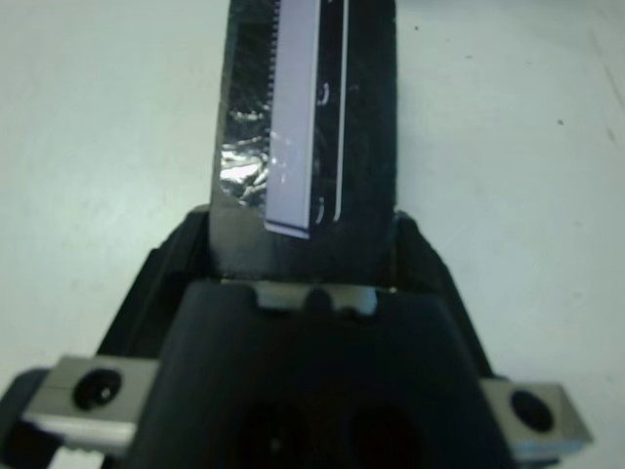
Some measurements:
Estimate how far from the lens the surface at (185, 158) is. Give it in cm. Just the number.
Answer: 11.9
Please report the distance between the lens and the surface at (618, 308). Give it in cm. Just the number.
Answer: 13.2
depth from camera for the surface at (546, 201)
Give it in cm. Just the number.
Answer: 14.1
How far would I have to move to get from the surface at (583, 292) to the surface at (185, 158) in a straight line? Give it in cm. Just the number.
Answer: 19.0
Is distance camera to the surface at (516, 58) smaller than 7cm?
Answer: no
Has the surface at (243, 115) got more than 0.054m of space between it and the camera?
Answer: yes
